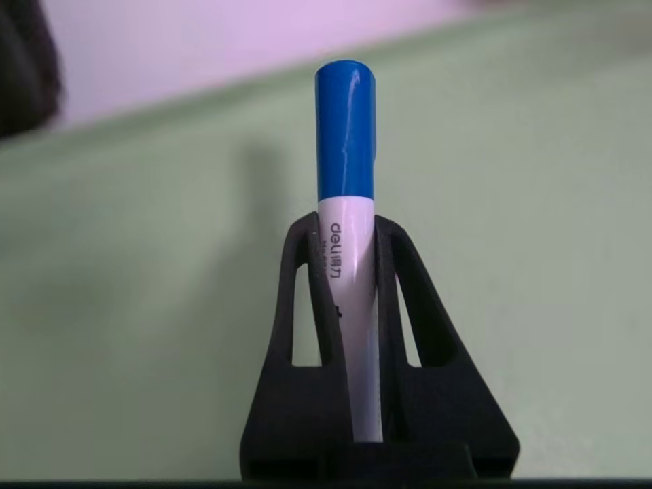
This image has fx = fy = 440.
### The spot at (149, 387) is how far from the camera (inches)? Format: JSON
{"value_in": 5.9}

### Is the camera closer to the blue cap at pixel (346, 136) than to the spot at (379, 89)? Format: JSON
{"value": true}

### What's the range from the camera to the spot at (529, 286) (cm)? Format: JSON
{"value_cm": 17.3}

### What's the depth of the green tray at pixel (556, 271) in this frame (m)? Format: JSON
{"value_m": 0.176}

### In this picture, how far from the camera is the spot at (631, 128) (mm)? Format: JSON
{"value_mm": 202}

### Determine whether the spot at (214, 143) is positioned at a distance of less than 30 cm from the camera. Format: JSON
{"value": true}

